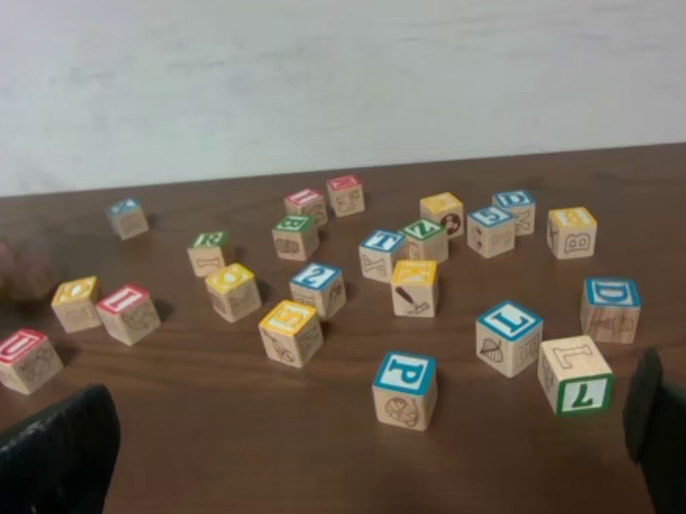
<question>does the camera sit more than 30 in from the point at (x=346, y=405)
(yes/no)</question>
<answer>No.</answer>
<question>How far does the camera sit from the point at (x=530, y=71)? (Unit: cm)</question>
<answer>54.2 cm.</answer>
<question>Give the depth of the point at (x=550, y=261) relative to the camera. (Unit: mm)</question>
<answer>408 mm.</answer>
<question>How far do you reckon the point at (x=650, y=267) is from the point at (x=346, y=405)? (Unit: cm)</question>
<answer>26.1 cm.</answer>
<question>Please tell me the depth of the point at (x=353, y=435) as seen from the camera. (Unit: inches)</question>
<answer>11.6 in.</answer>
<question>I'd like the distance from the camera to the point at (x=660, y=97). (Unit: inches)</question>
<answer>21.3 in.</answer>
